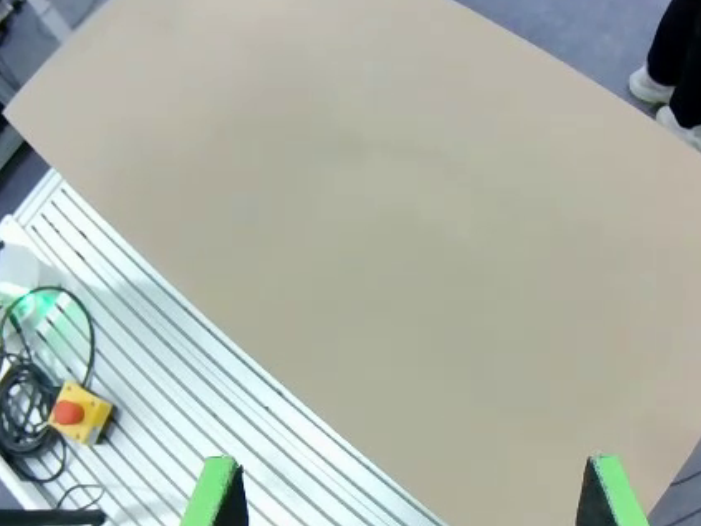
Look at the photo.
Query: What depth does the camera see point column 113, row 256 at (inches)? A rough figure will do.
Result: 38 in
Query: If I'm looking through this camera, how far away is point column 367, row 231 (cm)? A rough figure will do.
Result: 76 cm
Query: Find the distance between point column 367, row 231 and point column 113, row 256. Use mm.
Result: 477 mm
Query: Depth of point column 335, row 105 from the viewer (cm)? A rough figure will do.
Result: 84 cm
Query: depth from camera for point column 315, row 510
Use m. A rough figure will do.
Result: 0.79 m
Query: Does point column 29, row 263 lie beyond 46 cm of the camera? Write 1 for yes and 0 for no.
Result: 1
